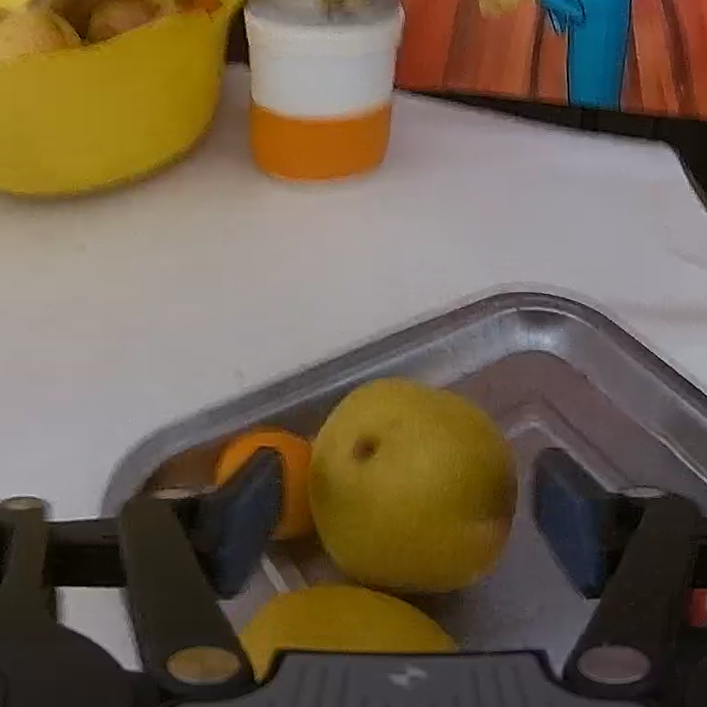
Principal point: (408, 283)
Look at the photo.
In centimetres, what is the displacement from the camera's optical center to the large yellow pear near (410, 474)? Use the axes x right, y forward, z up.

(0.1, 13.2, -3.5)

